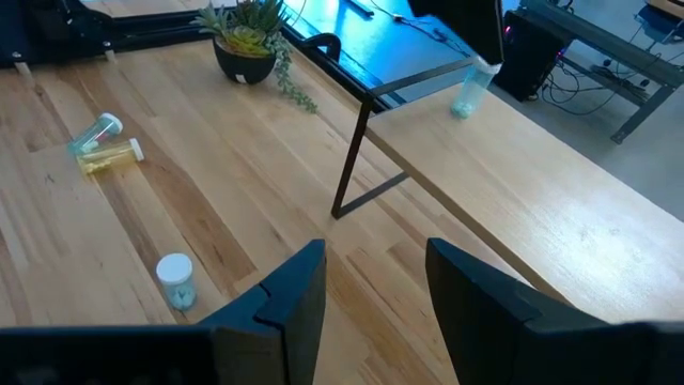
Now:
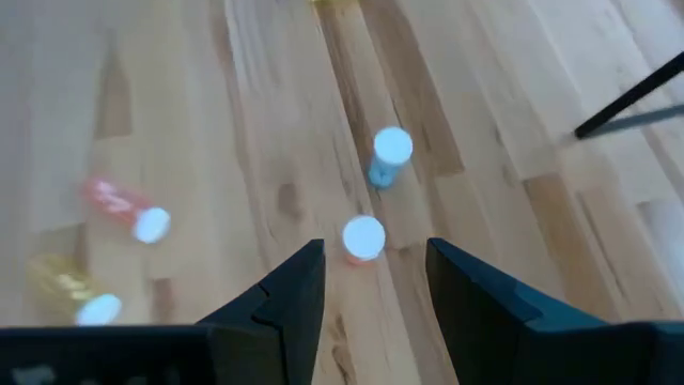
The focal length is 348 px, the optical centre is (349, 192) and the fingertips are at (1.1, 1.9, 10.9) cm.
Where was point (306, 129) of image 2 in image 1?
[99, 284]
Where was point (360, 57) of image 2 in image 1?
[147, 209]
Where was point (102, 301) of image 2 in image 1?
out of view
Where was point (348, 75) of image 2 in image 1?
[138, 226]
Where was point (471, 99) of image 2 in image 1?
[250, 216]
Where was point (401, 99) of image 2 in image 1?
[190, 233]
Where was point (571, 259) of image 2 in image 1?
[356, 305]
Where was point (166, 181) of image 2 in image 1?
out of view
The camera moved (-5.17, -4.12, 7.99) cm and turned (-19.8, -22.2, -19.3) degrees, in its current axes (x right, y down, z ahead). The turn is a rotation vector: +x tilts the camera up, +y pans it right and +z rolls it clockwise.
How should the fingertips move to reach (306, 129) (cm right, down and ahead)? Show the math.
In image 1: (99, 284)
Lens distortion: small, but the shift is too small to rely on once the turn is undone
Depth by eye ≈ 30.6 cm
Right of the camera = (x − centre x) × depth ÷ focal length = (306 − 349) × 30.6 ÷ 348 = -3.8 cm
Down from the camera = (y − centre y) × depth ÷ focal length = (129 − 192) × 30.6 ÷ 348 = -5.5 cm
Offset = (right, down, depth) − fingertips = (-3.8, -5.5, 30.6) − (1.1, 1.9, 10.9) = (-4.9, -7.4, 19.7) cm
Would closing now pinch that exact spot? no
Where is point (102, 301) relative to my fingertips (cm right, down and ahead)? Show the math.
In image 1: out of view, so can't triangulate
Depth by eye ≈ 24.2 cm
Right of the camera ≈ -17.4 cm
Down from the camera ≈ 7.6 cm
Offset = (right, down, depth) − fingertips = (-17.4, 7.6, 24.2) − (1.1, 1.9, 10.9) = (-18.5, 5.7, 13.3) cm
Would closing now pinch that exact spot? no
